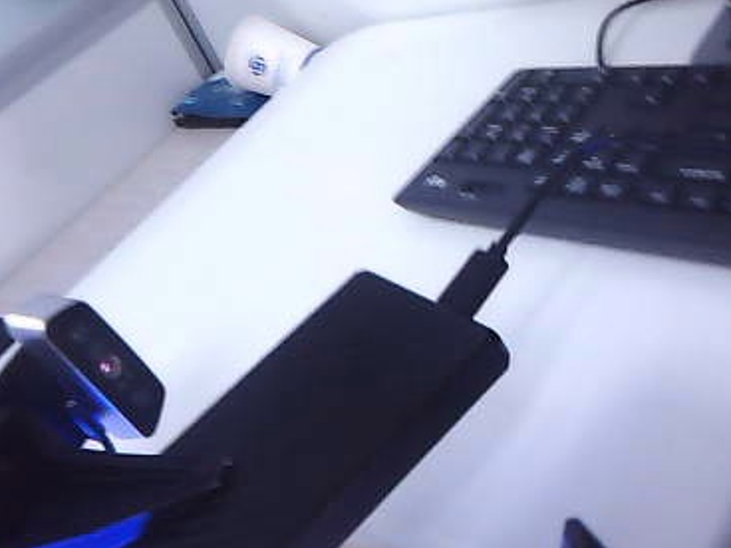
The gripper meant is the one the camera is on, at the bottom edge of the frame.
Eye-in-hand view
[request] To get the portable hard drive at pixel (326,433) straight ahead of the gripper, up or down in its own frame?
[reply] down
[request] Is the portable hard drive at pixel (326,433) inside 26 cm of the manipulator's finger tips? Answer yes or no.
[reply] yes
